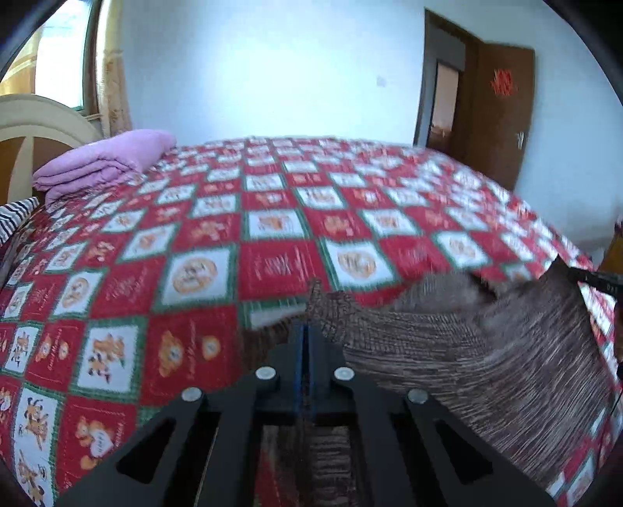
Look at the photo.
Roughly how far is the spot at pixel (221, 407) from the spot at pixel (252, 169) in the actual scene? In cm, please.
Measured point to point, the spot at pixel (221, 407) and the spot at pixel (252, 169) are 57.4 cm apart.

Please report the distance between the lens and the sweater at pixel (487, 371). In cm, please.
Looking through the camera, the sweater at pixel (487, 371) is about 15.6 cm away.

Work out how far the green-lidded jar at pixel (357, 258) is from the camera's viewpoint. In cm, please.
I can't spot any green-lidded jar.

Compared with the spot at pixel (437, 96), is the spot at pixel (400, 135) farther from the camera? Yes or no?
No

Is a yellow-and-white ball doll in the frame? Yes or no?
No

